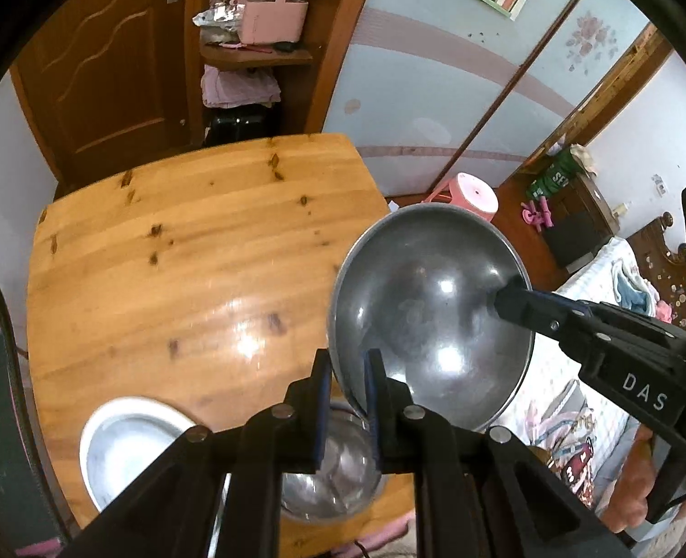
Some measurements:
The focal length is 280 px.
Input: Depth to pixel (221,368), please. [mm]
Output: 302
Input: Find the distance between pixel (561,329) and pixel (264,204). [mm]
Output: 405
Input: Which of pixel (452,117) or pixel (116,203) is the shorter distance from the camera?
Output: pixel (116,203)
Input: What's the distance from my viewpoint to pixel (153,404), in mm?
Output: 245
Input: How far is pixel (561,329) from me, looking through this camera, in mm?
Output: 96
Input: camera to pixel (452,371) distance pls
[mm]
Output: 138
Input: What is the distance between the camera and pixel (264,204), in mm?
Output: 408
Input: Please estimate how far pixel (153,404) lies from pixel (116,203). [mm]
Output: 328
